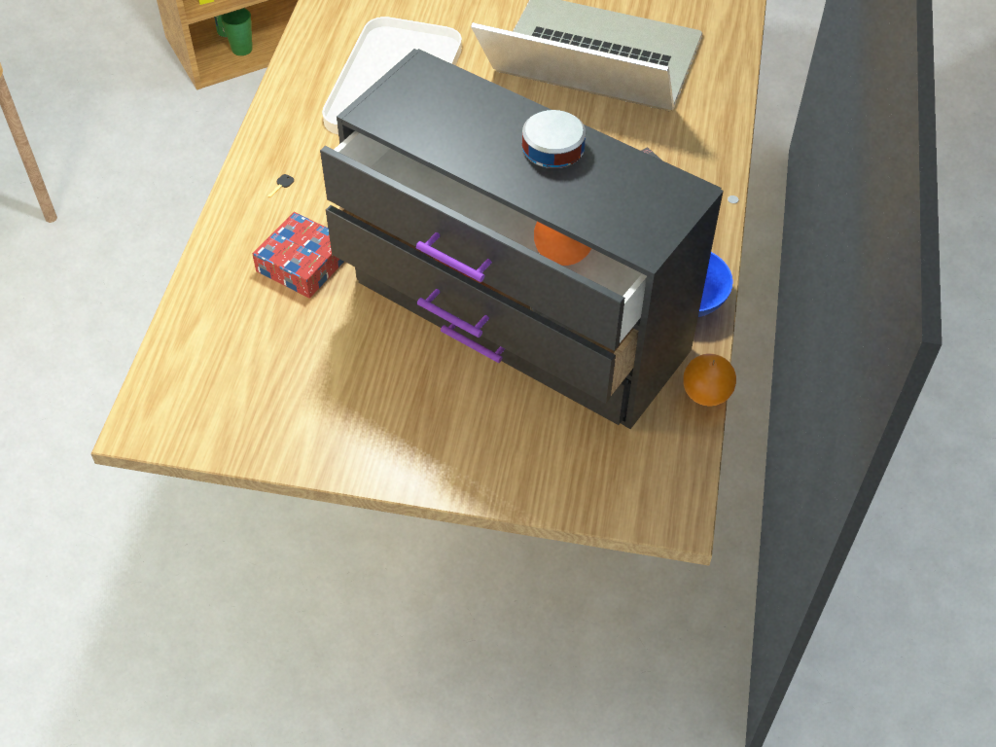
Looking at this photo, what's the depth of the laptop located at (591, 63)? -> Approx. 2.16 m
Which object has the greater depth, the can located at (553, 139) or the box located at (298, 255)? -> The box
Does the point at (737, 311) lie beyond 1.2 m of the camera? -> Yes
How far away does the point at (659, 395) sit from the point where this was shot? -> Approx. 1.92 m
Camera-wise, the point at (747, 373) or the point at (668, 138), which is closer? -> The point at (668, 138)
